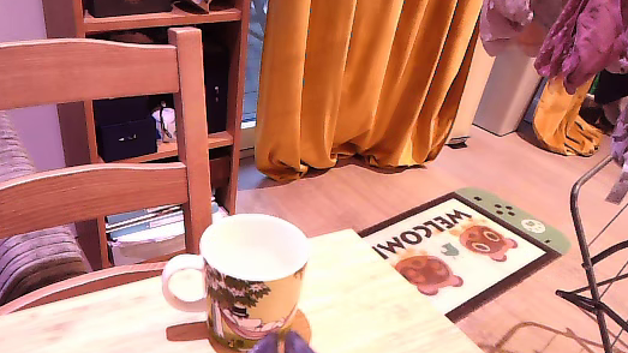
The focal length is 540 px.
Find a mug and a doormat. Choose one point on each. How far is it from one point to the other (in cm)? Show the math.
Mug: pixel (252, 259), depth ≈ 44.7 cm
Doormat: pixel (466, 245), depth ≈ 183.0 cm
Difference across the image ≈ 70.5 cm
Depth difference = 183.0 − 44.7 = 138.3 cm
Straight-line distance = √(difference across the image² + depth difference²) = √(70.5² + 138.3²) = 155.2 cm
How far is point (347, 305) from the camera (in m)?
0.474
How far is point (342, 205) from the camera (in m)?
1.977
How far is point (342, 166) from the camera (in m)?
2.231
